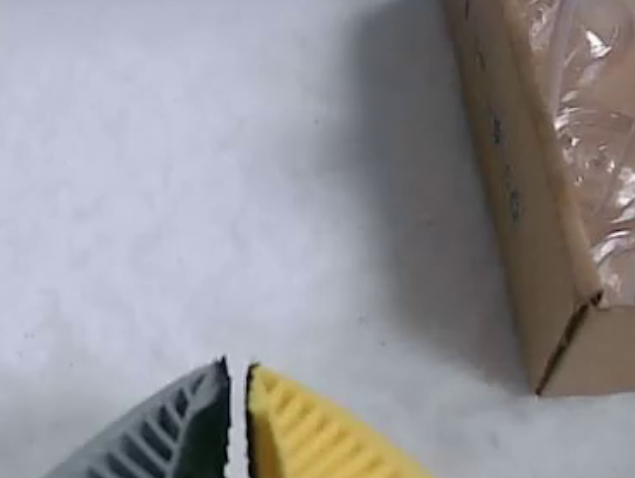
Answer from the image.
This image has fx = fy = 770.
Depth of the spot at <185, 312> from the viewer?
22.8 cm.

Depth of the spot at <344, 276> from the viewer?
23.5 cm.

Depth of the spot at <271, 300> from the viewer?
23.0 cm.

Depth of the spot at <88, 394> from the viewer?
21.6 cm.

